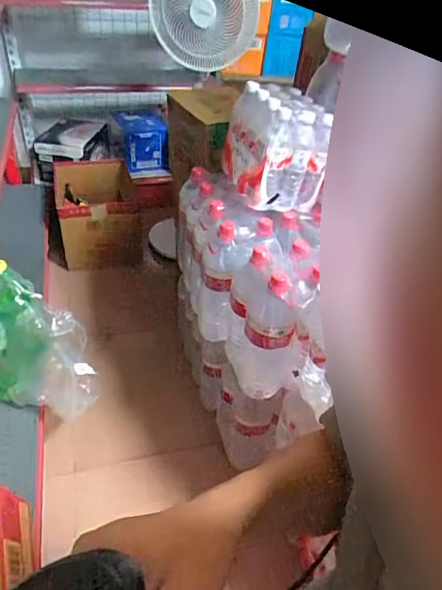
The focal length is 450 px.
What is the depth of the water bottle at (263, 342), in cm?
96.1
